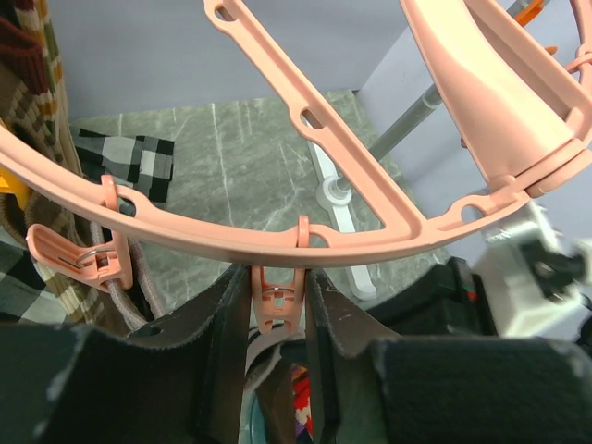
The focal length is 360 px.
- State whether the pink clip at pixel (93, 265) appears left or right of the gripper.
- left
